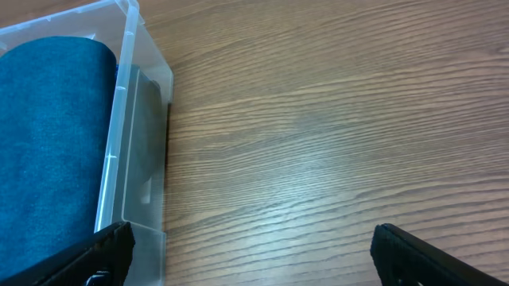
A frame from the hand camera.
- forward gap from the fingertips along the approach axis to the container seen at (106, 21) (cm): 33.4
- the blue cloth seen at (57, 71) alignment move from the gripper's centerline (cm; use signs: + is right and up): (-22.1, 2.4)
- depth to the blue cloth seen at (57, 71) (cm): 28.9
- sideways and up-down TCP shift to the container seen at (106, 21) (cm; use signs: + is right and up): (-21.2, 7.7)
